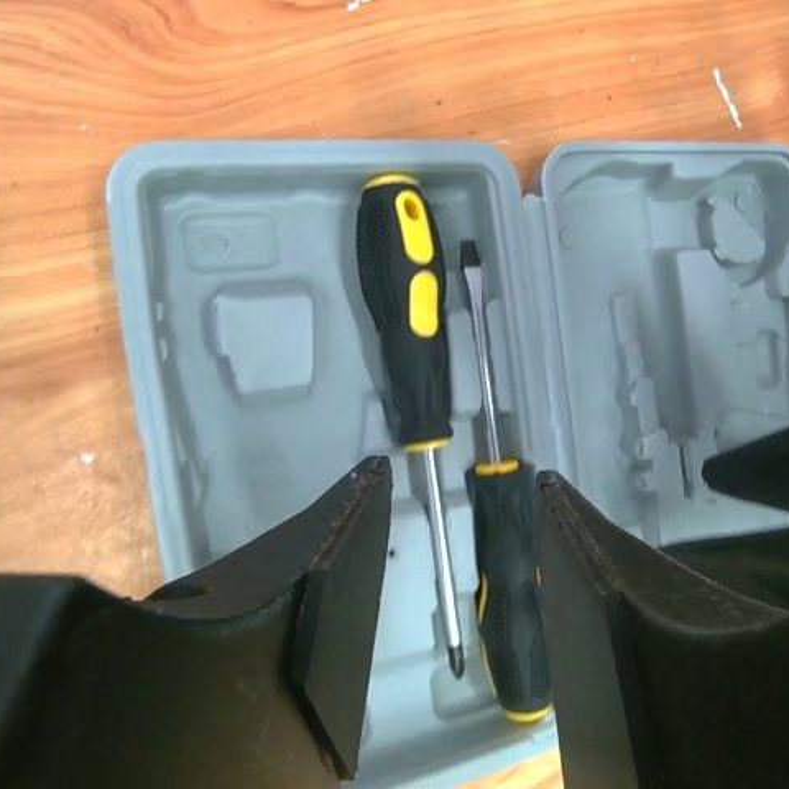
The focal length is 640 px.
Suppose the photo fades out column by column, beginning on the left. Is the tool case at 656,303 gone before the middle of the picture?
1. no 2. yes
1
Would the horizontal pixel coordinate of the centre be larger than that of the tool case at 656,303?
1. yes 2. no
2
